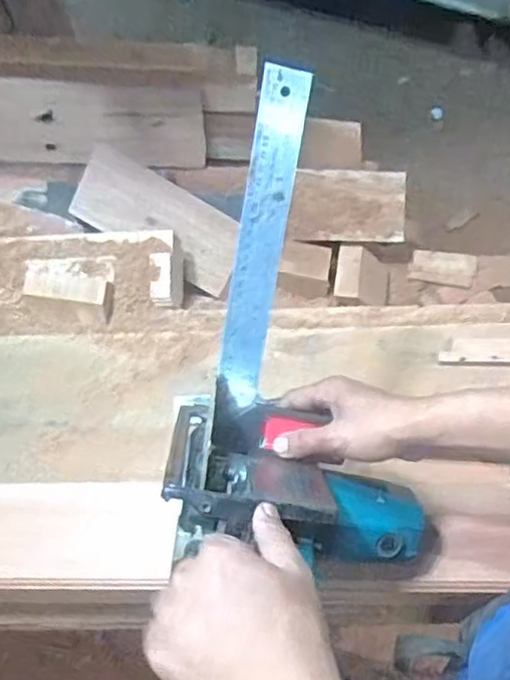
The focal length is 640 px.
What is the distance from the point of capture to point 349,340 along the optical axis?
0.837 meters

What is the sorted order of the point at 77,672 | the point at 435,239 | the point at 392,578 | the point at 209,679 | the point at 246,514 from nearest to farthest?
the point at 209,679, the point at 246,514, the point at 392,578, the point at 77,672, the point at 435,239

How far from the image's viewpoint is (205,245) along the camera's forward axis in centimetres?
99.2

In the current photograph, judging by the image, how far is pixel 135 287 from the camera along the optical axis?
0.919 meters

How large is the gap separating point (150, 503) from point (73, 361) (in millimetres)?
286

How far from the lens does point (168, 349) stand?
87.8cm

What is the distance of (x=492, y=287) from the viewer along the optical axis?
1110 millimetres

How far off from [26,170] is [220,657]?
92.8 cm

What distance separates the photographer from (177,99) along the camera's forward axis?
3.405 feet

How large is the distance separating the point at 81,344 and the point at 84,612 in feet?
1.160

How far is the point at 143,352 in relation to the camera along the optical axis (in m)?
0.873

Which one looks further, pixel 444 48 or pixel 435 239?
pixel 444 48

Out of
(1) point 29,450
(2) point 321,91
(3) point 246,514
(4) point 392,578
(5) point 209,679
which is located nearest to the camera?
(5) point 209,679

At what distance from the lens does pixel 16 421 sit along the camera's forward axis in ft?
2.803

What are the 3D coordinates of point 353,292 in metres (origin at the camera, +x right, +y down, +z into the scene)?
(0.158, -0.072, 1.021)

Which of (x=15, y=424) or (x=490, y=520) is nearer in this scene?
(x=490, y=520)

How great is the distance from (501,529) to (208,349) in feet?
1.488

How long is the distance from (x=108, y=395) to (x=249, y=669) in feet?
1.914

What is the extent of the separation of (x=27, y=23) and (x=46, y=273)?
1.451ft

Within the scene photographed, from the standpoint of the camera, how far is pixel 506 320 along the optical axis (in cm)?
82.7

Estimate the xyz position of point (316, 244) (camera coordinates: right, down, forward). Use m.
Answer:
(0.104, -0.152, 1.069)

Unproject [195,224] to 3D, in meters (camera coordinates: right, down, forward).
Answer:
(-0.085, -0.166, 0.996)

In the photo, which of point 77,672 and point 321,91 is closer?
point 77,672
